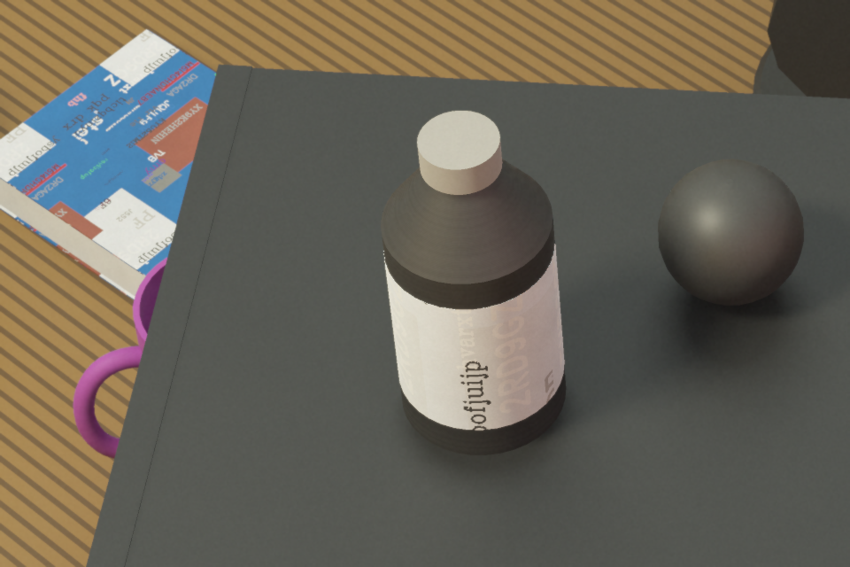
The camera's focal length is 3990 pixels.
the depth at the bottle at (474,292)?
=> That's 145 centimetres.
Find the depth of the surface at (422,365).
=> Depth: 149 centimetres.
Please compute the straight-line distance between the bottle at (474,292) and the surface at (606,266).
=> 14 centimetres
